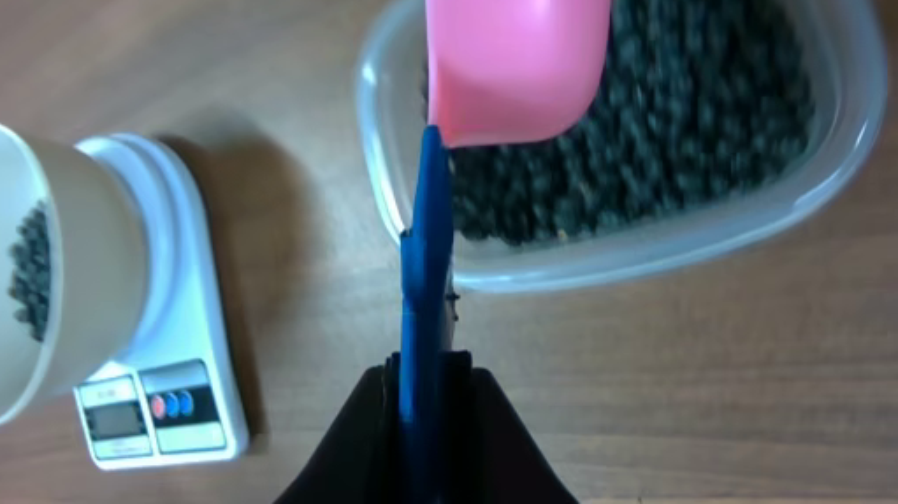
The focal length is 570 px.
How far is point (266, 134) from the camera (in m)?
0.350
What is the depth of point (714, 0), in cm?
19.4
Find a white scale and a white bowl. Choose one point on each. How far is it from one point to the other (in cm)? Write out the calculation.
White scale: at (162, 417), depth ≈ 35.9 cm
White bowl: at (2, 171), depth ≈ 36.2 cm
Offset across the image ≈ 18.8 cm
Depth offset = 36.2 - 35.9 = 0.3 cm
Total distance = sqrt(offset across the image^2 + depth offset^2) = sqrt(18.8^2 + 0.3^2) = 18.8 cm
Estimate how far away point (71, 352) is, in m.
0.288
